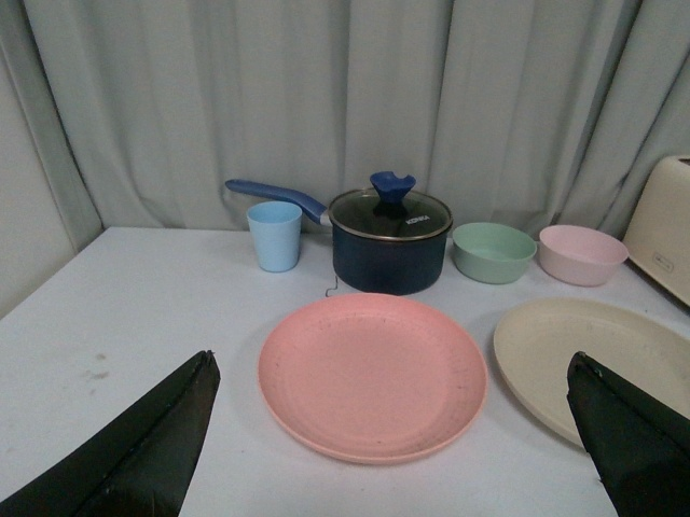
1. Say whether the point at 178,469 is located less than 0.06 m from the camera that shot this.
No
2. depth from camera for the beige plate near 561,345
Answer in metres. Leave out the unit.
0.489
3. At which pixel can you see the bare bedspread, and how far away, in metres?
No bare bedspread in view
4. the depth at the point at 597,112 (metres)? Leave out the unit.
0.605
